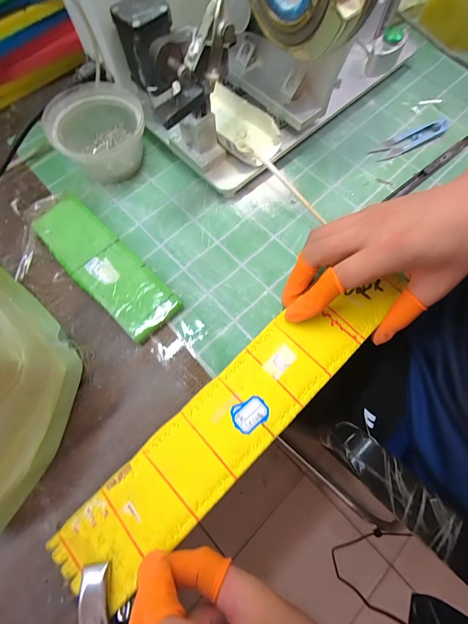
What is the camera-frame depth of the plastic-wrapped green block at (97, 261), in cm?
28.6
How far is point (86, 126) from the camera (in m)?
0.286
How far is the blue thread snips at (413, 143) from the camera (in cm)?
34.4
